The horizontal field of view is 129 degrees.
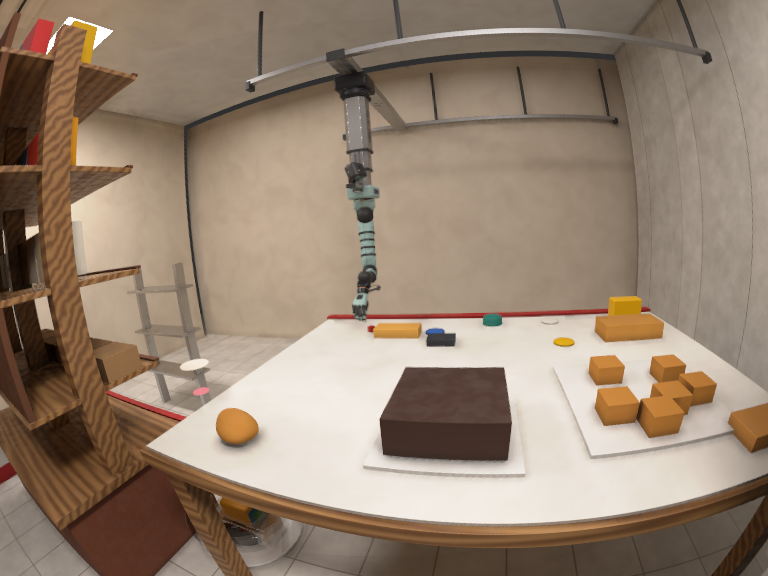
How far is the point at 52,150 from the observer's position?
703 millimetres

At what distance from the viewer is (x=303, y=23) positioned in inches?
88.17

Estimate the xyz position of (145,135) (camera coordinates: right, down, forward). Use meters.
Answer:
(-3.127, -2.000, 3.407)

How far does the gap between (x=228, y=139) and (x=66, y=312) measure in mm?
4034

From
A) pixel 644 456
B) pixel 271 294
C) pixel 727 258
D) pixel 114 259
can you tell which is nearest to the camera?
pixel 644 456

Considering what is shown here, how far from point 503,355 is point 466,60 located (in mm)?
3353

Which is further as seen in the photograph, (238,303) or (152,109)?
(238,303)

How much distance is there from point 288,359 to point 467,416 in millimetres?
1001

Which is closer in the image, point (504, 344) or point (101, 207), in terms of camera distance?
point (504, 344)

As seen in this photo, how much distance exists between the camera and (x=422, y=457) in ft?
2.42

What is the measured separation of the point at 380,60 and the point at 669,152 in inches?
118.42

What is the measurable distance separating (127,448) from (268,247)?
3.45 metres

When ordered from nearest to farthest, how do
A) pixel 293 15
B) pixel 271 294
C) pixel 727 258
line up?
pixel 727 258, pixel 293 15, pixel 271 294

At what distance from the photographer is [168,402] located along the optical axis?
260.4cm

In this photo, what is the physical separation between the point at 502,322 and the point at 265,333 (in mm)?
3560

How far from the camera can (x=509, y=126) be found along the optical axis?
318.6 centimetres

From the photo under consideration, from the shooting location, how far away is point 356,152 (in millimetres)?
2078

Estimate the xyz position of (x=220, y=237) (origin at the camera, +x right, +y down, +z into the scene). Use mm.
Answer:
(-2293, -708, 4387)

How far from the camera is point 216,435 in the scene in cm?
88.2

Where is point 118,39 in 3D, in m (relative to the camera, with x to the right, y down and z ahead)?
(-2.153, -2.015, 1.637)

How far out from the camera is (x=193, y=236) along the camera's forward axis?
14.848 ft

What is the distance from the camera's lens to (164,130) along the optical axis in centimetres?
371.3

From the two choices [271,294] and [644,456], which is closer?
[644,456]
